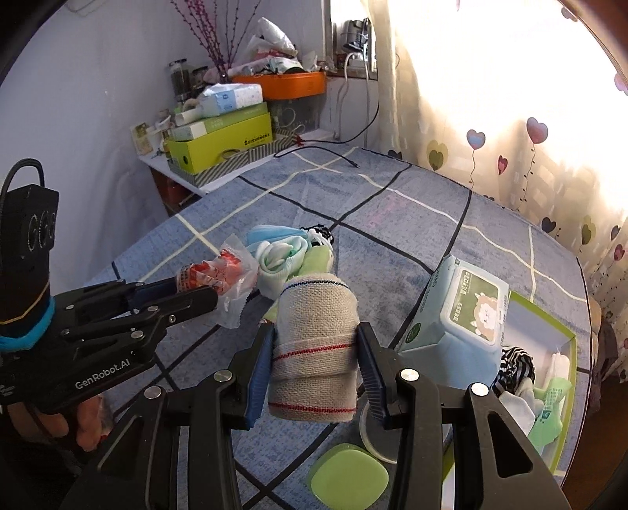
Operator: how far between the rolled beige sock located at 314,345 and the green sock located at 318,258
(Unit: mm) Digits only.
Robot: 158
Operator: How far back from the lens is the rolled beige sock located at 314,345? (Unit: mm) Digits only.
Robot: 104
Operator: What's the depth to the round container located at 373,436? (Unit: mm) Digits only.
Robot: 136
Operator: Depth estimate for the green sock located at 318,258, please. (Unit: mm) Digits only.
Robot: 255
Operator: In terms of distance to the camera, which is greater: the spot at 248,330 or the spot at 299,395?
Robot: spot at 248,330
